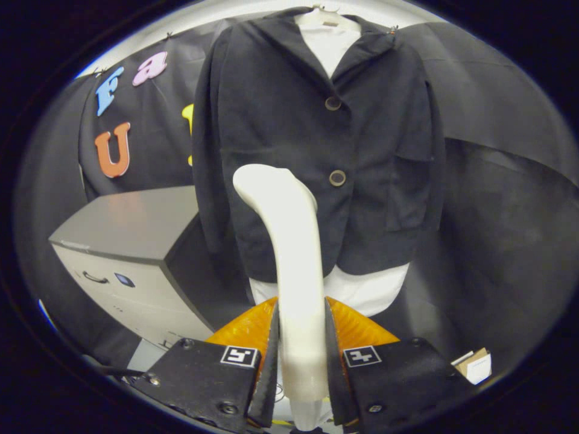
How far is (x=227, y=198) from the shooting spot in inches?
12.23

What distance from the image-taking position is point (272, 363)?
0.201 feet

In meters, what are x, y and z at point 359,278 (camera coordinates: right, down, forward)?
(0.132, 0.136, 0.338)

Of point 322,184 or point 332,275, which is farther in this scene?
point 332,275

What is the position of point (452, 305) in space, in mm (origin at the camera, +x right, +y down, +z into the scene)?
(650, 414, 485)

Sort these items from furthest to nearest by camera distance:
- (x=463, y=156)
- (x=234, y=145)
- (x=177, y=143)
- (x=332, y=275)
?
(x=177, y=143) → (x=463, y=156) → (x=332, y=275) → (x=234, y=145)

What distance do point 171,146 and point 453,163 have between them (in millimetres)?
1042

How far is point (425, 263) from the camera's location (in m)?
0.66

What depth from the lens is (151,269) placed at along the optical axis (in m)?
0.22

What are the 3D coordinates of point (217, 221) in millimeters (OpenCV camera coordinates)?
(-123, 8, 316)

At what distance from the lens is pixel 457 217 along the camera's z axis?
454 millimetres

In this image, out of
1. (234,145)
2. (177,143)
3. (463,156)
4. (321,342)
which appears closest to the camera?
(321,342)

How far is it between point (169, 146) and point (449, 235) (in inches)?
45.47

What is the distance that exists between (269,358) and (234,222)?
0.786 feet

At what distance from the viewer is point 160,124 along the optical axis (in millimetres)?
582

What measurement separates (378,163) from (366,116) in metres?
0.09

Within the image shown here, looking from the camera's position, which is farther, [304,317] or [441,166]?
[441,166]

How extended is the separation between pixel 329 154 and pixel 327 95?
0.336ft

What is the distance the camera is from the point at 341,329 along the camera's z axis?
0.09 meters

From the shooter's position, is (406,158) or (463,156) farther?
(463,156)

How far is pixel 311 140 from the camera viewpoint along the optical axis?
244mm

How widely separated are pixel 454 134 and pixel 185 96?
38.18 inches

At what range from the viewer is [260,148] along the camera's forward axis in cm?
24.0
